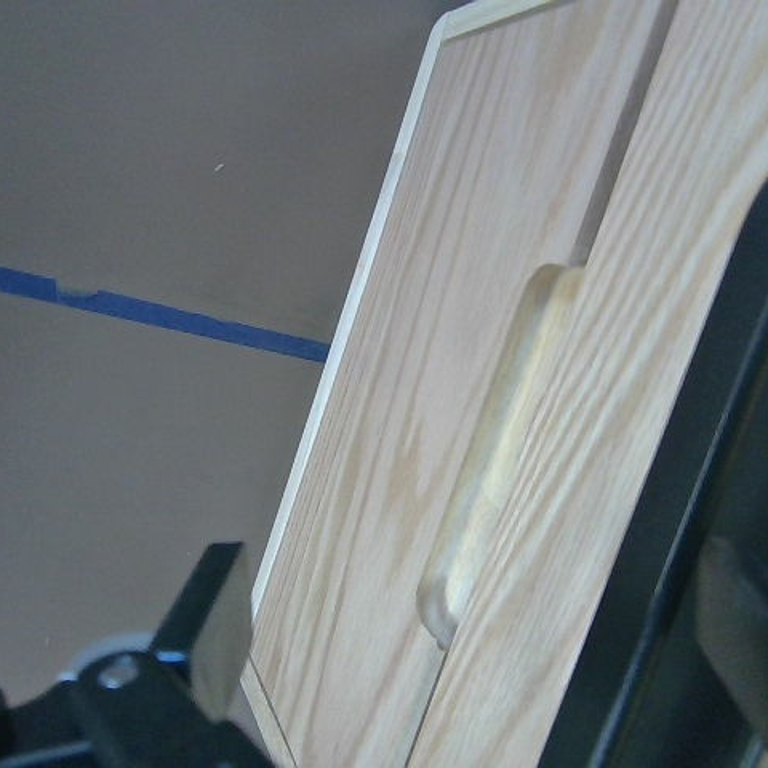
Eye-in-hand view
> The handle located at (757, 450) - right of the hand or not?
Yes.
